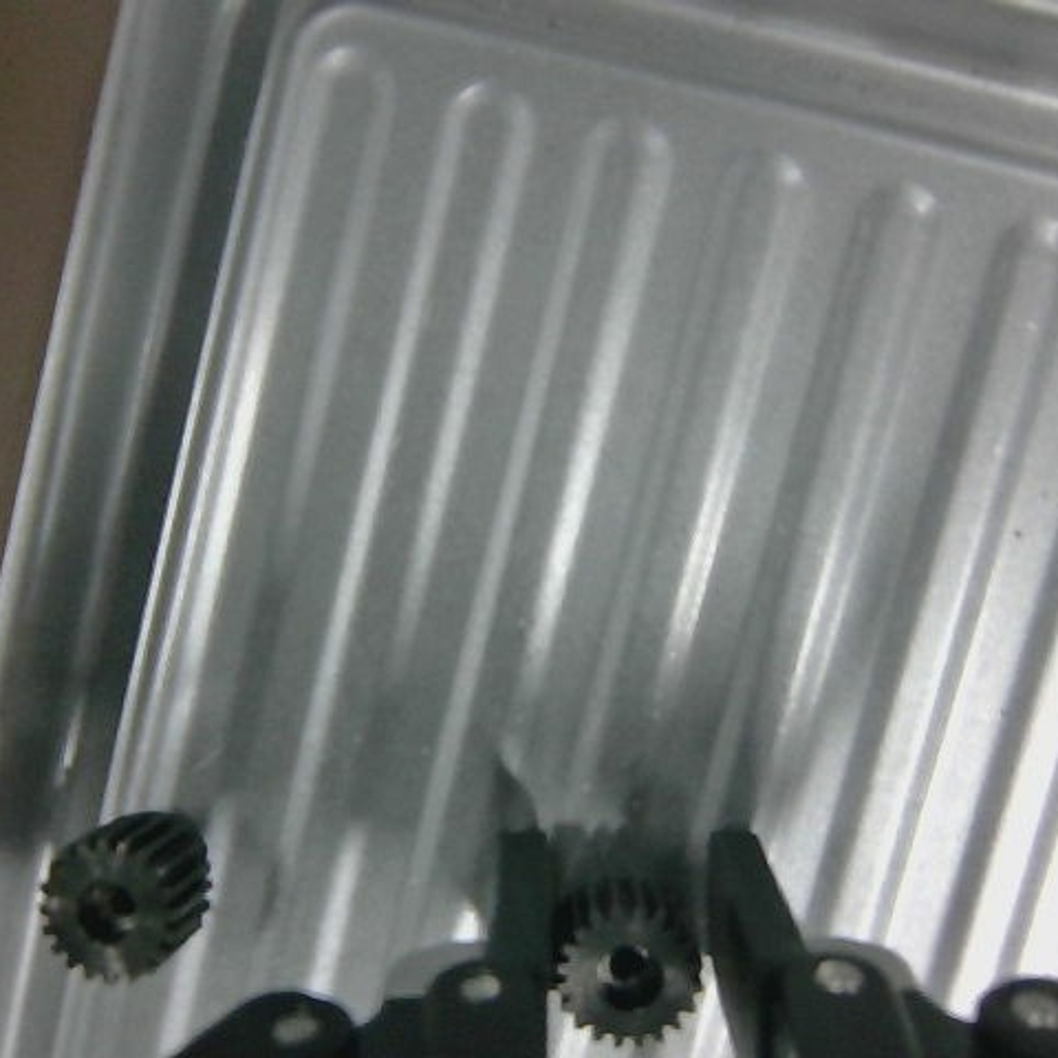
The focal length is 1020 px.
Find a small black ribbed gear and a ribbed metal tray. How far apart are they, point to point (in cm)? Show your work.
Small black ribbed gear: at (126, 887), depth: about 14.1 cm
Ribbed metal tray: at (717, 406), depth: about 14.7 cm
Difference in the image plane: about 10.7 cm
Depth difference = 14.7 - 14.1 = 0.6 cm
Total distance = sqrt(difference in the image plane^2 + depth difference^2) = sqrt(10.7^2 + 0.6^2) = 10.7 cm
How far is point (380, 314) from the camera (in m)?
0.15
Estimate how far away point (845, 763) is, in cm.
15.0
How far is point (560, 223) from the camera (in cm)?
14.6
